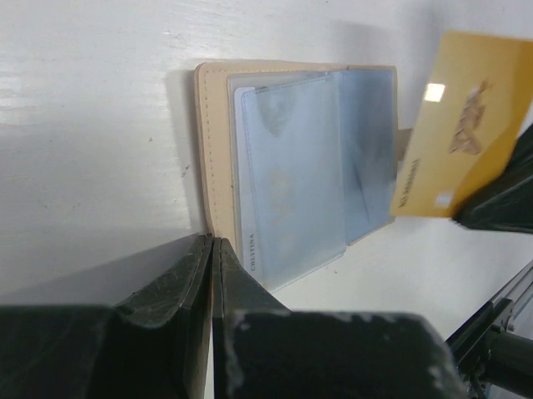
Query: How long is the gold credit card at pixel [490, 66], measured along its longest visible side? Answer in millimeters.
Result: Roughly 84 millimeters.
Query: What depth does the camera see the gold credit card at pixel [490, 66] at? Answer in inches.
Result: Roughly 6.2 inches.
